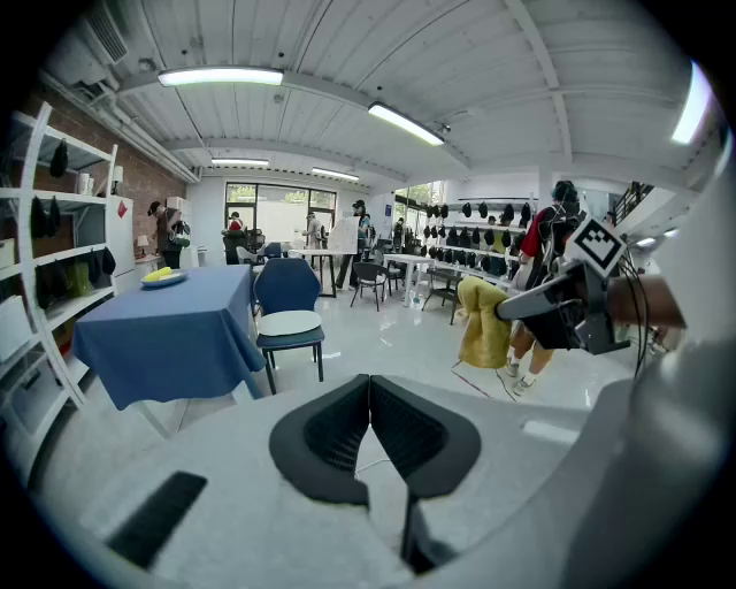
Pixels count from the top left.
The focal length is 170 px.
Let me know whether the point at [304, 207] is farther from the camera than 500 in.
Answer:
no
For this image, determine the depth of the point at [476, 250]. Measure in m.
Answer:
roughly 2.704 m
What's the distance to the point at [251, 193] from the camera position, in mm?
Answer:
roughly 4382 mm
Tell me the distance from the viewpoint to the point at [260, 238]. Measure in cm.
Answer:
roughly 463.5 cm
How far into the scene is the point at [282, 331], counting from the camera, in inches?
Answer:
roughly 37.7 in
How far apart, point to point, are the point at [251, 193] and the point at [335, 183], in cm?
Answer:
roughly 277.7 cm
